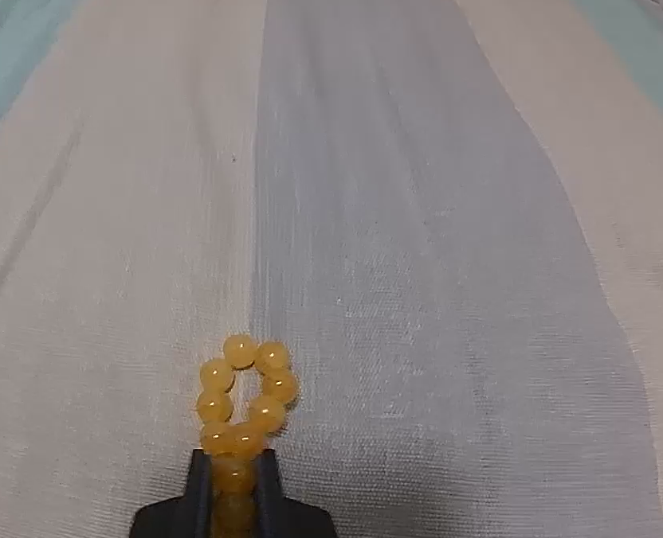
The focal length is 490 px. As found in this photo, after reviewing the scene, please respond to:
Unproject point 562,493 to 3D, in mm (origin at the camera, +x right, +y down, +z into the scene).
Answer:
(76, 65, 131)

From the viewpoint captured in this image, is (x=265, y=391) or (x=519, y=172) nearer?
(x=265, y=391)

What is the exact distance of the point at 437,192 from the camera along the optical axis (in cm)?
19.7

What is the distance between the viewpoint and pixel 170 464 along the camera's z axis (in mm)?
123

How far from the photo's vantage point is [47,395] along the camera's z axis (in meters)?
0.131

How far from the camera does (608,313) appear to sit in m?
0.173

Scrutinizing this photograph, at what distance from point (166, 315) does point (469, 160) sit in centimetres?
14.7

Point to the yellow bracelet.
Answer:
(245, 397)

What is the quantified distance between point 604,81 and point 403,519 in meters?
0.320

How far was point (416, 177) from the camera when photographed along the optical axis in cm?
20.1

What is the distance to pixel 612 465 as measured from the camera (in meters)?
0.137

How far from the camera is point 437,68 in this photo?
0.261m

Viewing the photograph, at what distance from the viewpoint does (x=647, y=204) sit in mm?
218

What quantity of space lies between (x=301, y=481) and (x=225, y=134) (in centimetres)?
14.9

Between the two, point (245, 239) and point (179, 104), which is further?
point (179, 104)

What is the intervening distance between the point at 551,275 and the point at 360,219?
7.8 centimetres

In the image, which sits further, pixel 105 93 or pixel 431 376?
pixel 105 93

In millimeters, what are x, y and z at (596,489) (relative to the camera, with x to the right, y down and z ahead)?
(90, 66, 132)
